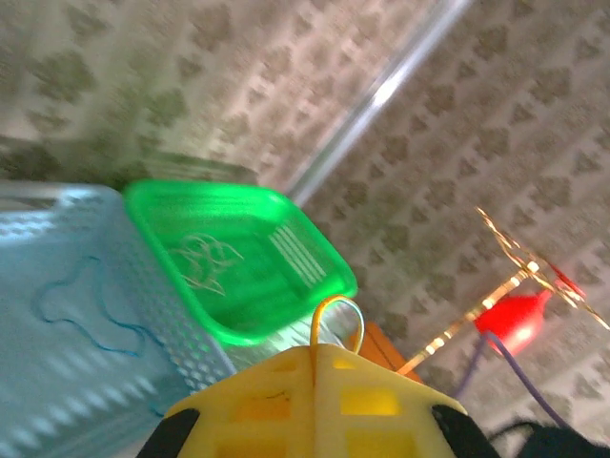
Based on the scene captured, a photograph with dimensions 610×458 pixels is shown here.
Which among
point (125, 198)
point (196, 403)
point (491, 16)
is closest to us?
point (196, 403)

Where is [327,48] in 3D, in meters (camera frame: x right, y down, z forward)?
(0.034, -0.323, 0.659)

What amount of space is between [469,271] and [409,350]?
0.217m

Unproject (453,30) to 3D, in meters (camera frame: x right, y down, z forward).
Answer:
(0.295, -0.406, 0.749)

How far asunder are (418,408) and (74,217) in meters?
0.491

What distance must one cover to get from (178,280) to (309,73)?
46.0 cm

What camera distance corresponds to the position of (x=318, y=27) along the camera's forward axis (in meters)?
0.610

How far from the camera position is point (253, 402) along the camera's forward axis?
0.072 meters

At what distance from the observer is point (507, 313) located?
0.653 m

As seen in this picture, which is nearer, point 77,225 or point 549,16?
point 77,225

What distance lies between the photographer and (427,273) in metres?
0.787

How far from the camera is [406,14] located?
2.343ft

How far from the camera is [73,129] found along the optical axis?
0.487 meters

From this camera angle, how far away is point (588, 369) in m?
0.638

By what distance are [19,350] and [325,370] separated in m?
0.393

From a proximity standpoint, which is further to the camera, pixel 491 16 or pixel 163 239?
pixel 491 16

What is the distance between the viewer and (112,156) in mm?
558

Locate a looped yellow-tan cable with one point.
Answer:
(338, 315)
